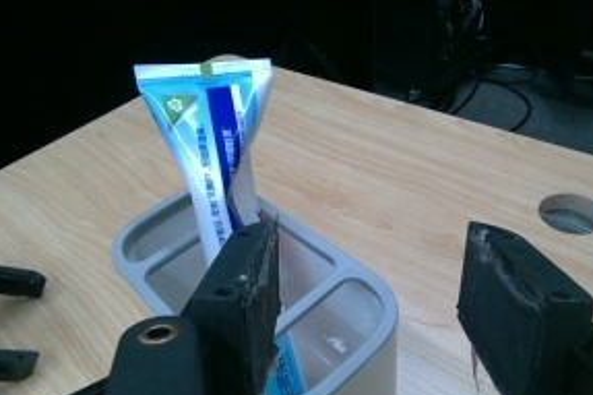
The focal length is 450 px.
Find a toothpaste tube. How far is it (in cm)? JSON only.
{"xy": [205, 98], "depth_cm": 19.6}
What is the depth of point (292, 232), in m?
0.224
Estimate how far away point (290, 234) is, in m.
0.229
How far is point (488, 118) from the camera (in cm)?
164.2
